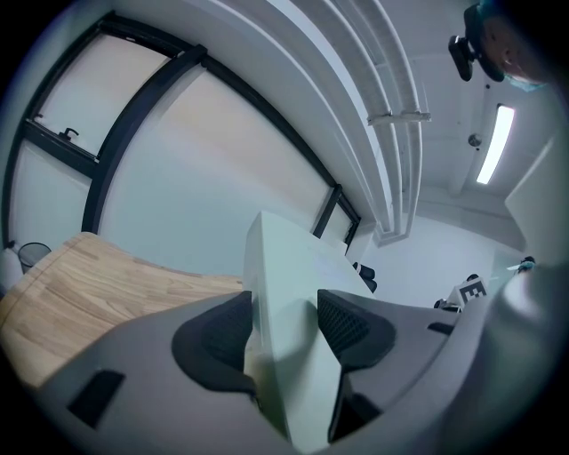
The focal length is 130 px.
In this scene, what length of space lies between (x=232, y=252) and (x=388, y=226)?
2.615 m

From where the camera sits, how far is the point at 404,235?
83.43 inches

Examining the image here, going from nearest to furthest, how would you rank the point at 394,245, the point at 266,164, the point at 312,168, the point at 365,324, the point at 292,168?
1. the point at 365,324
2. the point at 266,164
3. the point at 292,168
4. the point at 312,168
5. the point at 394,245

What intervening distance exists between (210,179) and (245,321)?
2.757 ft

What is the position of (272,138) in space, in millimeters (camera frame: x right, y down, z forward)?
(-94, -656, 874)

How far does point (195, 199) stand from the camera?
69.5cm

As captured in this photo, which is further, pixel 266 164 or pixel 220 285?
pixel 266 164

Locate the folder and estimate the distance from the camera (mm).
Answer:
[287,302], 98 mm

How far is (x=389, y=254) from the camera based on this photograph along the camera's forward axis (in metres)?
2.208

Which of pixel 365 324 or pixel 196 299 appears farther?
pixel 196 299

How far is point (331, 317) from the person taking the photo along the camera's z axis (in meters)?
0.078

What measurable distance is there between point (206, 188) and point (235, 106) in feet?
1.866

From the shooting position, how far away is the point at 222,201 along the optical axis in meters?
0.800

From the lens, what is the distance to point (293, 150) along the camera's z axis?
101.5 centimetres

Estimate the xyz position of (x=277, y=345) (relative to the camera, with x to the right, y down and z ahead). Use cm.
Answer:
(-0.5, 7.3, 6.8)

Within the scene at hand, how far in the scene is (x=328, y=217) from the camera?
1.397 m

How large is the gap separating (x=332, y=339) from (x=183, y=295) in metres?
0.414

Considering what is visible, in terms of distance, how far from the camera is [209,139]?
64.6 centimetres
